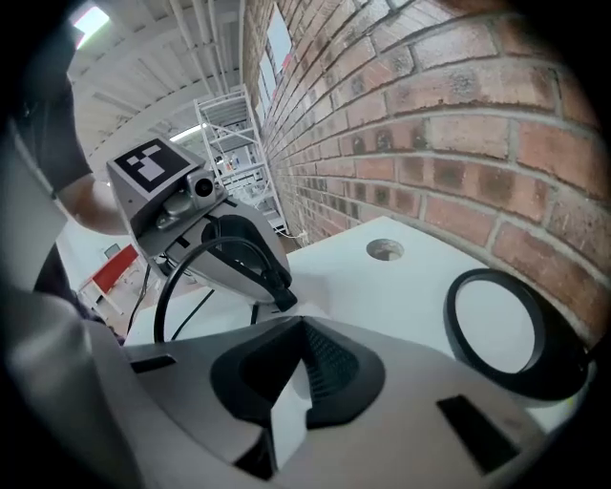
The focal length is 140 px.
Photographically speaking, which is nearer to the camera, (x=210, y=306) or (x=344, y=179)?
(x=210, y=306)

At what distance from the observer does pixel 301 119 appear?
0.464 metres

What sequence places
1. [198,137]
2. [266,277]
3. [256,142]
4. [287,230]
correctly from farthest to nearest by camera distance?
1. [198,137]
2. [287,230]
3. [256,142]
4. [266,277]

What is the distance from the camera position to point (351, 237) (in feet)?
0.847

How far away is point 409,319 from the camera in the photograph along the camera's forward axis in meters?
0.113

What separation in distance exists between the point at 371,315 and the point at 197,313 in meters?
0.238

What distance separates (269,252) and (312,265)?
9.9cm

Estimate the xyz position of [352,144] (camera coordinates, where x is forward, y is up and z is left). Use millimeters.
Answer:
(298, 238, -115)

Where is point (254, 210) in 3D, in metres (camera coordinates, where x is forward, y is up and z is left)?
(0.153, 0.037, 0.056)

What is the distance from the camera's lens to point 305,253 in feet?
0.813

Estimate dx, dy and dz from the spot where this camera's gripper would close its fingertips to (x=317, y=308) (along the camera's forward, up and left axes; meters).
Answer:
(0.045, -0.018, -0.021)

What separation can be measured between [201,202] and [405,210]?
1.042ft

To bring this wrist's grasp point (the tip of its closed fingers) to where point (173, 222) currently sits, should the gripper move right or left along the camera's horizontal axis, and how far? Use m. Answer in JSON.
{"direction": "left", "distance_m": 0.103}

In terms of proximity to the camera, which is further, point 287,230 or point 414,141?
point 287,230

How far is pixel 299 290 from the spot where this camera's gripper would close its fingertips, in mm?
75

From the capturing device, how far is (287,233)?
2031 millimetres

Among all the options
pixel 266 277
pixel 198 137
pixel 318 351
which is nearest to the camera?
pixel 318 351

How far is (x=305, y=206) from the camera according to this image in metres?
0.860

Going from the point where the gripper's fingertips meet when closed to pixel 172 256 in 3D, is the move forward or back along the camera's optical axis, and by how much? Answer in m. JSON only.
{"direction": "back", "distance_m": 0.018}

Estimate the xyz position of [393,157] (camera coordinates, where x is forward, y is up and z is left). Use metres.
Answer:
(0.216, 0.158, -0.162)

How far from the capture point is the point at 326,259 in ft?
0.727

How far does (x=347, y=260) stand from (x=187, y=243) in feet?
0.642

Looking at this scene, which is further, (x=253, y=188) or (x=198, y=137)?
(x=198, y=137)

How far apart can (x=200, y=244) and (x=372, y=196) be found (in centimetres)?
34.2

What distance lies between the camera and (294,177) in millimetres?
838

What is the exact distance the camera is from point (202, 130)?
1118mm

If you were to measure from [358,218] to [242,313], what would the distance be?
1.215ft
